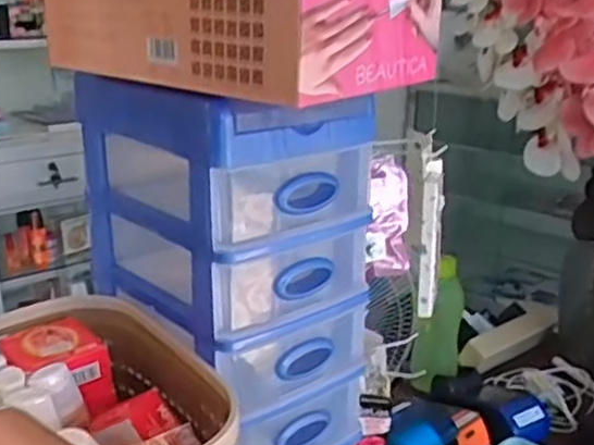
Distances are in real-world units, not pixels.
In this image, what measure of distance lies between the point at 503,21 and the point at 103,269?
78.1cm

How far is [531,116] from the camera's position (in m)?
1.116

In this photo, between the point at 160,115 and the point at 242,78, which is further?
the point at 160,115

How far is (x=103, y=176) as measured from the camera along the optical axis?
20.88 inches

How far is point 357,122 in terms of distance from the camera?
0.491 metres

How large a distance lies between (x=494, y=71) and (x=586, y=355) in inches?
18.57

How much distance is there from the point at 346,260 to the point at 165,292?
127 millimetres

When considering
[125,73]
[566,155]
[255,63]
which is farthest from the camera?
[566,155]

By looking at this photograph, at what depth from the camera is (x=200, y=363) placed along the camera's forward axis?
0.468m

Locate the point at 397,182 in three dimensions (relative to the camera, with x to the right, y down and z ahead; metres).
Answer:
(0.083, -0.033, 0.616)

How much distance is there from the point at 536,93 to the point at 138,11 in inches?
32.08

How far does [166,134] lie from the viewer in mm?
459

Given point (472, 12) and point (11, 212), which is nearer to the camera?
point (472, 12)

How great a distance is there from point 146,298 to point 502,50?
802 millimetres

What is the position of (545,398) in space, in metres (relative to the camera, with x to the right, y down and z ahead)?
(0.350, 0.248, 1.050)

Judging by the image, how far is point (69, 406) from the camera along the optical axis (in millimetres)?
474

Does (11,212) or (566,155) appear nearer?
(566,155)

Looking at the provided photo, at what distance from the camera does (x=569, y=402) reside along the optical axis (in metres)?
1.023

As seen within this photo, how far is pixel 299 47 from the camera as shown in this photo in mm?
361

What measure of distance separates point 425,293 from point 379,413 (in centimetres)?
13.4

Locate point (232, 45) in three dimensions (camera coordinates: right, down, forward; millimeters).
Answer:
(-33, -91, 386)

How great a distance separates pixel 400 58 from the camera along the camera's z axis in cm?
43.5

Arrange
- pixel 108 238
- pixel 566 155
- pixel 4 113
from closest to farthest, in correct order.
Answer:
pixel 108 238, pixel 566 155, pixel 4 113
